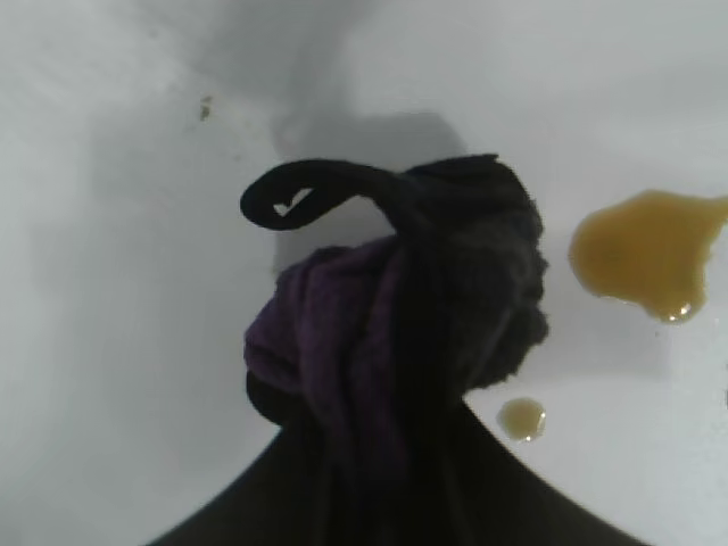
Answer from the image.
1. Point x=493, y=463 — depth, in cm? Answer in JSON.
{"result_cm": 8.1}
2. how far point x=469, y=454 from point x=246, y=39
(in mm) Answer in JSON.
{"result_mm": 136}
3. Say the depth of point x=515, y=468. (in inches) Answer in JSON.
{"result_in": 3.2}
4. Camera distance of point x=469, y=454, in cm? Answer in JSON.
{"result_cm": 8.4}
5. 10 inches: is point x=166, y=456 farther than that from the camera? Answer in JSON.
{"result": false}
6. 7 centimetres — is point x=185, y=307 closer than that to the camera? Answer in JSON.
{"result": false}
